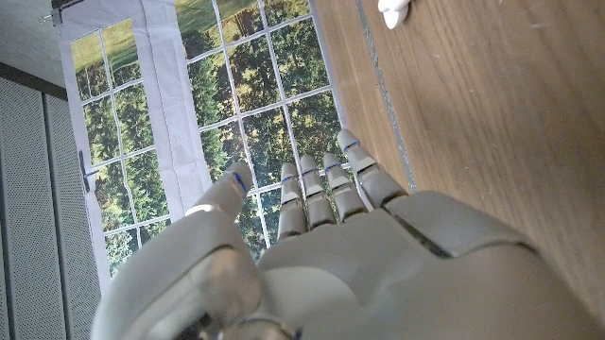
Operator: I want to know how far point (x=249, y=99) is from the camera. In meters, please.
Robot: About 0.582 meters.
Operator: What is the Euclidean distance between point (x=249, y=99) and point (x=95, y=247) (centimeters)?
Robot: About 61.9 centimeters.
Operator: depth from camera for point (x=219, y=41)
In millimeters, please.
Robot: About 607 millimeters.
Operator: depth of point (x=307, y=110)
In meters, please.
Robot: About 0.554 meters.
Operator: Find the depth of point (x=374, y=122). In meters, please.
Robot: About 0.335 meters.
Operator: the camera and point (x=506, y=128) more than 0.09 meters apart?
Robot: Yes.
